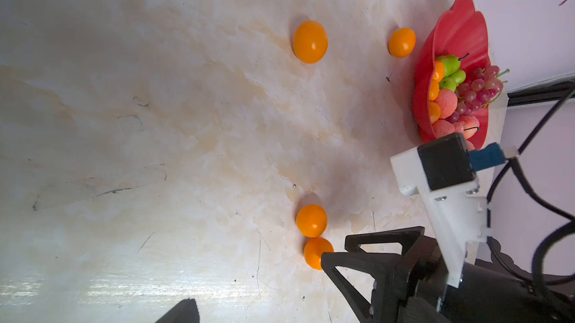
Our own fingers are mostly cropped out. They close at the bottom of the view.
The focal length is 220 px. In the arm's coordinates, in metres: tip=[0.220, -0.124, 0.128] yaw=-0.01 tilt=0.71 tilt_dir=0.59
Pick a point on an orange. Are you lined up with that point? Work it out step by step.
Orange: at (317, 246)
Going straight down, the gripper lands at: (216, 240)
Error right in the picture ≈ 0.097 m
Error up in the picture ≈ -0.019 m
Picture right, in the arm's axes = (cos(yaw), sin(yaw)) = (cos(-0.01), sin(-0.01)) = (1.000, -0.010)
Picture up, in the arm's axes = (-sin(yaw), cos(yaw)) = (0.010, 1.000)
Move = error right × picture right + error up × picture up = 0.097 × (1.000, -0.010) + (-0.019) × (0.010, 1.000) = (0.097, -0.020) m
Goal = tip + move = (0.220, -0.124) + (0.097, -0.020) = (0.317, -0.144) m
Length of the move = √(0.097² + (-0.020)²) = 0.099 m
Lined up (within 0.02 m)? 0.099 ≥ 0.02, so no
